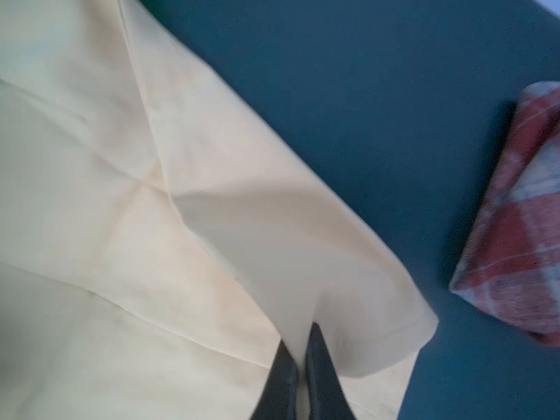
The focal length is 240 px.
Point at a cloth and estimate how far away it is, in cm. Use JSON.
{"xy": [541, 268], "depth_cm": 18.1}
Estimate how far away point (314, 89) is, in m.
0.198
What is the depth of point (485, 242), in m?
0.192
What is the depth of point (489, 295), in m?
0.192
